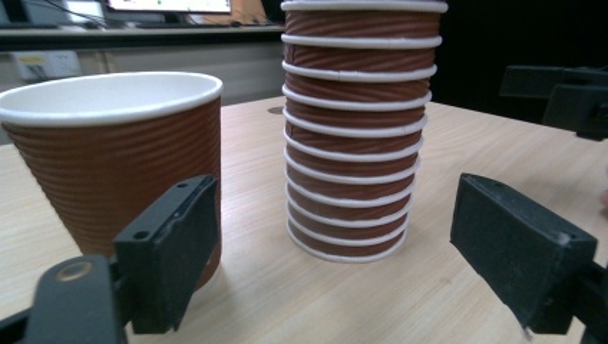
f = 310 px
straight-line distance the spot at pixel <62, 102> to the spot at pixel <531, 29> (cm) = 79.7
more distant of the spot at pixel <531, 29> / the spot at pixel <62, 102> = spot at pixel <531, 29>
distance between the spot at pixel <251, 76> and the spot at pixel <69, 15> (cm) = 84.5
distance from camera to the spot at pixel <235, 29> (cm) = 131.1
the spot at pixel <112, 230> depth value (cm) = 12.7
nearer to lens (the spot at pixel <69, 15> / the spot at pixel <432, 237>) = spot at pixel <432, 237>
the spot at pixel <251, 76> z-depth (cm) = 155.7
